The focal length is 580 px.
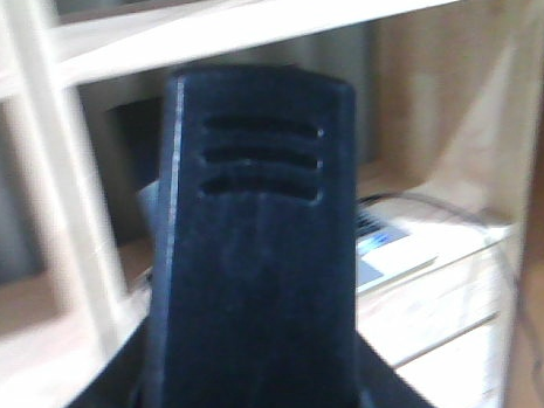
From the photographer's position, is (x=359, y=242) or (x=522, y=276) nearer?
(x=359, y=242)

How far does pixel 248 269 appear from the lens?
3.22 inches

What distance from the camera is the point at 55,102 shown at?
0.453 metres

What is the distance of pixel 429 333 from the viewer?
850 millimetres

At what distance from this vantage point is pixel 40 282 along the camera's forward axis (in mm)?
814

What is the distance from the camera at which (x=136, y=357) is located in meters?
0.090

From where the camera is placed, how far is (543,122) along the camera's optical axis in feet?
2.944

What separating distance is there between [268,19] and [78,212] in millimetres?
255

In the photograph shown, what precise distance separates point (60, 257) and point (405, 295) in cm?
47.1

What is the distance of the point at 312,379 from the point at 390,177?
0.989 meters

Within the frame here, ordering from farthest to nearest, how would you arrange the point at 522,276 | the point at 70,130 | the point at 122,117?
the point at 522,276, the point at 122,117, the point at 70,130

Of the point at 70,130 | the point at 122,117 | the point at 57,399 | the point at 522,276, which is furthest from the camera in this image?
the point at 522,276

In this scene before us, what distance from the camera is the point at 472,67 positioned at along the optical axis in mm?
844

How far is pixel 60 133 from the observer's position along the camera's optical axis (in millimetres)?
466

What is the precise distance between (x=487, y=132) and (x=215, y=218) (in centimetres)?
84.6

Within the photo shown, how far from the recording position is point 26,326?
71.9cm

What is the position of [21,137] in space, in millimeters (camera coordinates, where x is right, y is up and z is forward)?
(-193, 51, 442)

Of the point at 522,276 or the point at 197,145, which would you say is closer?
the point at 197,145

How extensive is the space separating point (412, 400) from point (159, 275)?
39mm

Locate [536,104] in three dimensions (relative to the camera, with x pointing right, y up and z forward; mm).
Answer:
(345, 130, 788)

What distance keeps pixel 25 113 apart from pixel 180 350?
41.1cm

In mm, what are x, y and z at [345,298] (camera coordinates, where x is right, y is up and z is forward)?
(11, -14, 85)

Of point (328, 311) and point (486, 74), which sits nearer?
point (328, 311)
